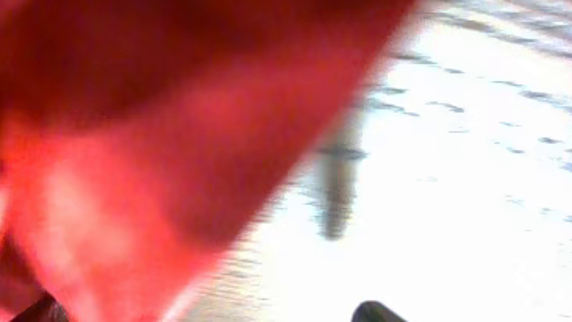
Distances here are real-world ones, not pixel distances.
How far is the point at x=233, y=17 located from the point at x=227, y=208?
I'd say 39 millimeters.
How far is the point at x=113, y=97 located from the point at x=250, y=188?
I'd say 31 millimeters.
How far is the point at x=464, y=171 located from the point at x=122, y=268?
I'd say 69 millimeters.
Can you tell how much farther the camera is from the point at x=122, y=268 than from the point at x=24, y=111?
Just about 23 millimeters.
Report the depth value at the point at x=250, y=188.
Roughly 95 millimeters from the viewpoint.
Compare the point at x=464, y=171 with the point at x=233, y=17: which one is closer to the camera?
I'd say the point at x=233, y=17.
